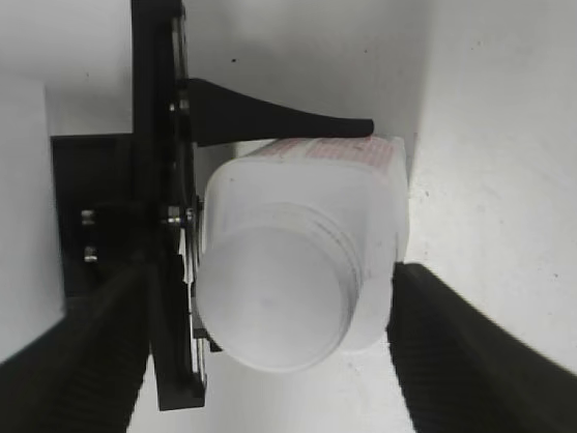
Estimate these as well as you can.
Is the gap between the camera and the cap at (x=273, y=298) smaller than 6.7 centimeters?
No.

What is the distance between the camera and the point at (x=371, y=147)?
16.5 centimeters.

How far does the point at (x=110, y=210) lie from the point of view of this shot?
16.1 centimeters.

